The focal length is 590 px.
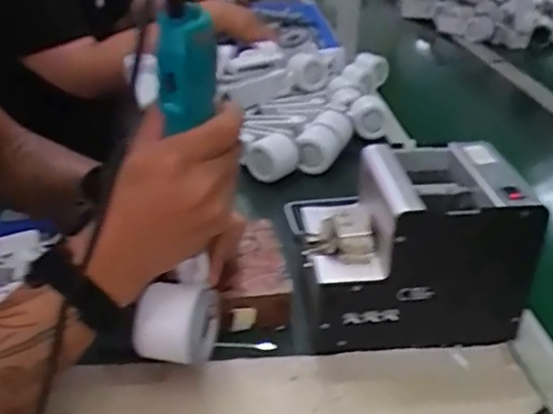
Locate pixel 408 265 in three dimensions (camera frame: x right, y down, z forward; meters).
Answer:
(0.106, 0.047, 0.471)

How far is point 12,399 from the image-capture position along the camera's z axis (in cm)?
35.7

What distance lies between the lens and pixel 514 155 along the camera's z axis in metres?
2.17

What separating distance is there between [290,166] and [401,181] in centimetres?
28.8

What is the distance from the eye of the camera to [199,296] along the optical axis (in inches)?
17.46

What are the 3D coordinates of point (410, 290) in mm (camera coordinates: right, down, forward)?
(110, 68, 484)

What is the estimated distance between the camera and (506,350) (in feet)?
1.70

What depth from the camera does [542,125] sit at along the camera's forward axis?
6.700 feet

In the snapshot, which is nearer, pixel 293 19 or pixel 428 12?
pixel 293 19

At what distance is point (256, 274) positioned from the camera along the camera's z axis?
549 mm

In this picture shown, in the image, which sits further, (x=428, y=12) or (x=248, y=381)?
(x=428, y=12)

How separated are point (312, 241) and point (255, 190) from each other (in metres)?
0.26

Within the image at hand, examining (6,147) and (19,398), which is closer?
(19,398)

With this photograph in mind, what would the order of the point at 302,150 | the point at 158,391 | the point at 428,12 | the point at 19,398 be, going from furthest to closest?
the point at 428,12 > the point at 302,150 > the point at 158,391 > the point at 19,398

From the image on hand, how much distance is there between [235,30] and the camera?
3.770 ft

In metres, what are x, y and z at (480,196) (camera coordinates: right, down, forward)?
(0.176, -0.009, 0.507)

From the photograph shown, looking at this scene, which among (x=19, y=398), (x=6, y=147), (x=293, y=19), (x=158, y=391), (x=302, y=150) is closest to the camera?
(x=19, y=398)

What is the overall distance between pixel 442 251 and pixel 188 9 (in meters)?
0.27

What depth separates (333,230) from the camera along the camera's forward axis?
1.687 ft

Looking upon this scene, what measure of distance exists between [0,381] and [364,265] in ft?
0.92

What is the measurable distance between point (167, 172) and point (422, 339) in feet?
0.91

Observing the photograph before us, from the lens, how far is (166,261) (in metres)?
0.43

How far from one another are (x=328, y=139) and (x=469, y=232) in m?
0.37
